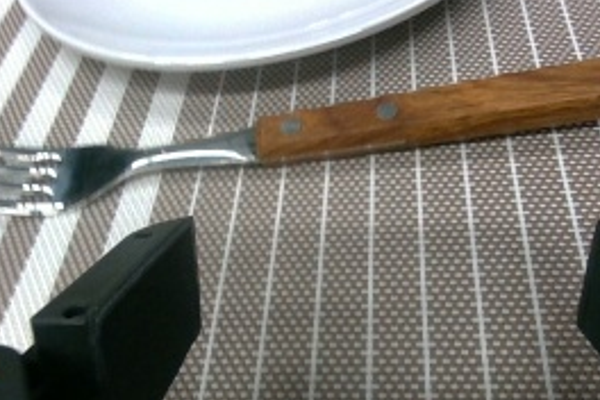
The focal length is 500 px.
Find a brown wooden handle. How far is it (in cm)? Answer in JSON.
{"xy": [560, 94], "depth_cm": 12.9}
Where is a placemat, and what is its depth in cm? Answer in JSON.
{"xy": [396, 373], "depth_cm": 11.0}
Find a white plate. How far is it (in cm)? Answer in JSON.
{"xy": [151, 10], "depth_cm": 18.4}
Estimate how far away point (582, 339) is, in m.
0.109
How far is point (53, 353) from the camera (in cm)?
6.3
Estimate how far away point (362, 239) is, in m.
0.129
